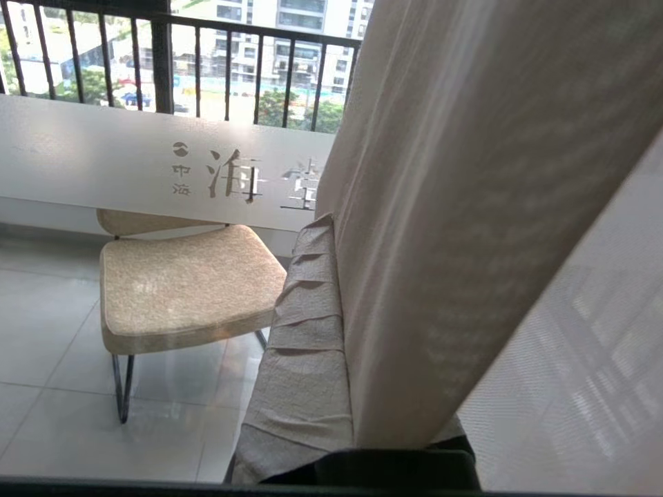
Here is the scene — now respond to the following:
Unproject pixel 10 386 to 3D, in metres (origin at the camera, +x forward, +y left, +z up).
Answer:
(1.411, 1.083, -0.464)

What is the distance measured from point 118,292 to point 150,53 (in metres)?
0.997

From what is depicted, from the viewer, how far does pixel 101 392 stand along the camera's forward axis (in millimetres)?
1450

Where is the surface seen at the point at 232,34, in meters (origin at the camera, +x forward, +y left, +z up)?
(1.682, 0.381, 0.815)

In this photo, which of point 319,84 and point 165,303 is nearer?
point 165,303

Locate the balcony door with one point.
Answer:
(61,152)

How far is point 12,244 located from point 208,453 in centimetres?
138.3

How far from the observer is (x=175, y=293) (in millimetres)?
1352

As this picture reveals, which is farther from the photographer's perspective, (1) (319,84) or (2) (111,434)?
(1) (319,84)

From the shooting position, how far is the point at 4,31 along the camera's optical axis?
1.638 m

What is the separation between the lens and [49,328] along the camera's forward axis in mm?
1614

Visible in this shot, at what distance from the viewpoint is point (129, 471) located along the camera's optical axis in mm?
1272

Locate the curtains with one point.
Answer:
(440,208)

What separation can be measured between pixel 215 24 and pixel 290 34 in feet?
0.939

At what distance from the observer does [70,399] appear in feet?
4.636

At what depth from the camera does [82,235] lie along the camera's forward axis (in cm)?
201.6

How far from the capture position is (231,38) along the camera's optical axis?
168.8 cm

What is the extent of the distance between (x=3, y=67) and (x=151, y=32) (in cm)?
64.1
